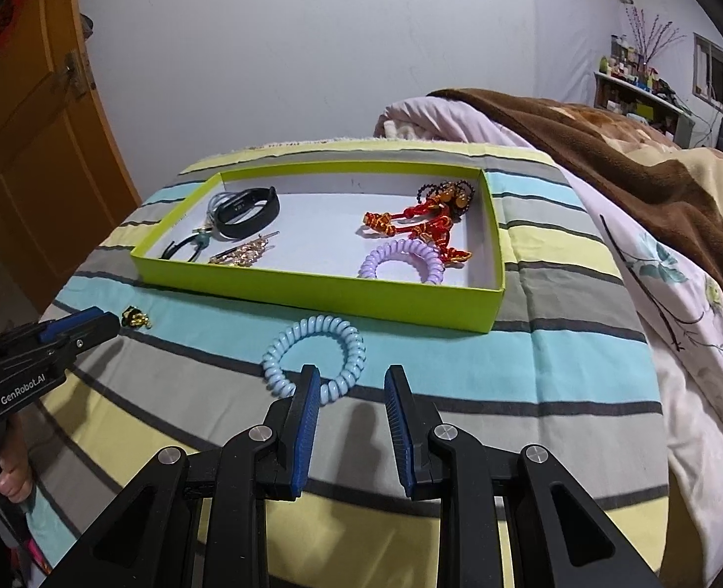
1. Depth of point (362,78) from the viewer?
Close to 107.7 centimeters.
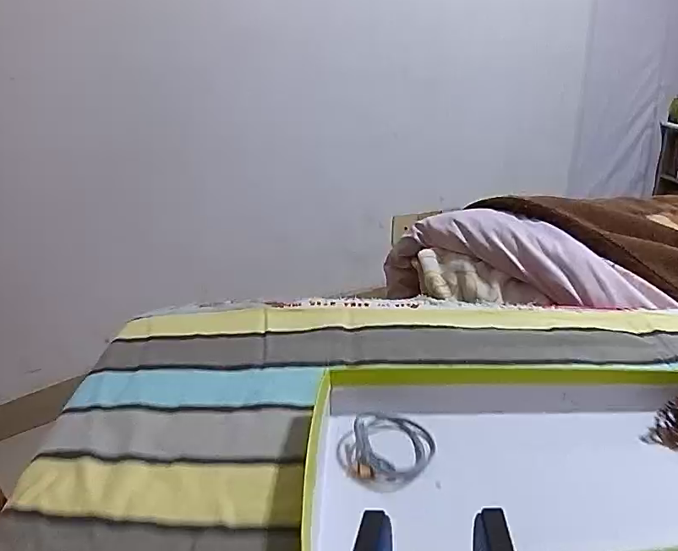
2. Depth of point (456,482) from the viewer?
Close to 25.8 centimeters.
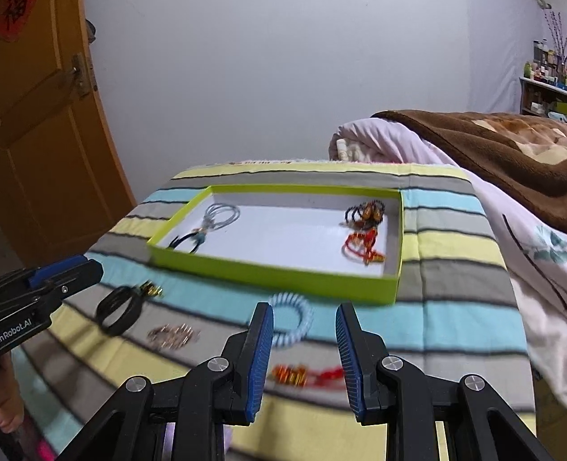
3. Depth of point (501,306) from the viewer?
Close to 18.3 centimeters.
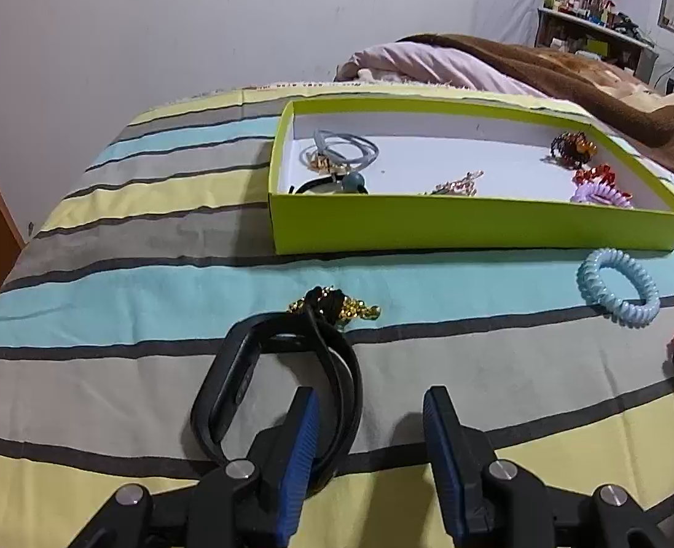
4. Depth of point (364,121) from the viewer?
Close to 28.5 centimeters.
